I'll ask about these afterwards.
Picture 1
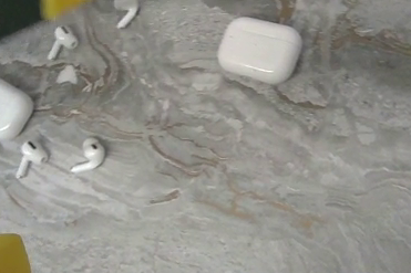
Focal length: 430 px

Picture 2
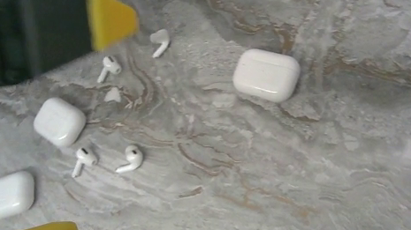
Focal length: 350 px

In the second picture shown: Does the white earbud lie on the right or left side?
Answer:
left
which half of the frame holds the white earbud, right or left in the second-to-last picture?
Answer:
left
